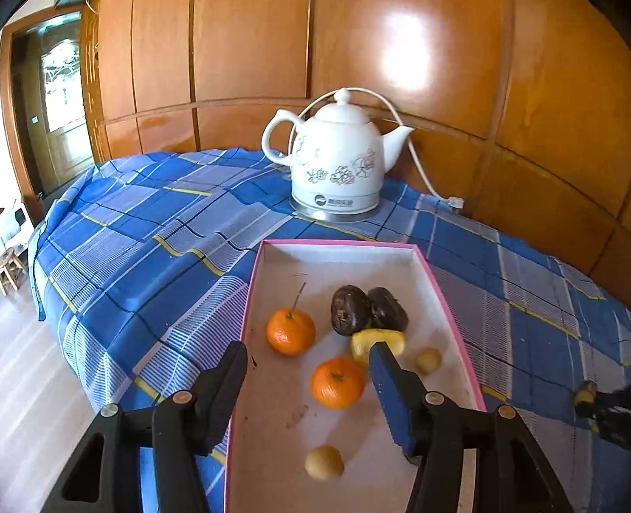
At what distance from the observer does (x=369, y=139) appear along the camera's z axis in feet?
1.12

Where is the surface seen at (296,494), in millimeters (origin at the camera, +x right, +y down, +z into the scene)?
(-12, 160, 121)

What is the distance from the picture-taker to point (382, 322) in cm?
21.5

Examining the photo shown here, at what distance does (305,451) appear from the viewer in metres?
0.15

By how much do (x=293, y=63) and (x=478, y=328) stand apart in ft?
1.98

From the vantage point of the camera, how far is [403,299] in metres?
0.27

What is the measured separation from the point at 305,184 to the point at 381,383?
33.2 cm

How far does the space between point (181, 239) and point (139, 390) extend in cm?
22.0

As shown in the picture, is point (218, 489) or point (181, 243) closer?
point (218, 489)

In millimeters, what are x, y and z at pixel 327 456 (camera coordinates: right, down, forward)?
(8, 125, 129)

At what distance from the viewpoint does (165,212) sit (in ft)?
1.35

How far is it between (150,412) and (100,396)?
7.85 inches

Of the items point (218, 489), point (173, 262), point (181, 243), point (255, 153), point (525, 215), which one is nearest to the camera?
point (218, 489)

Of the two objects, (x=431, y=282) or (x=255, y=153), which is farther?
(x=255, y=153)

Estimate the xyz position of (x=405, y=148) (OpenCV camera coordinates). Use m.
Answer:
(0.182, -0.221, 0.478)

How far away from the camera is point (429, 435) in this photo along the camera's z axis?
0.186ft

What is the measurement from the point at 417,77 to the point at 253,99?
389 mm

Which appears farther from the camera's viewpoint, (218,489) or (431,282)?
(431,282)

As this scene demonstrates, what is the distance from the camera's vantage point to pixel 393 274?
0.987ft

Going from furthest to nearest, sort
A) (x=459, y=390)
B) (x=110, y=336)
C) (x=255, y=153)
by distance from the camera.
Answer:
(x=255, y=153)
(x=110, y=336)
(x=459, y=390)

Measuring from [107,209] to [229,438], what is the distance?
0.56m

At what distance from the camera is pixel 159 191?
484 mm

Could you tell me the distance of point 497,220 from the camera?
454 millimetres
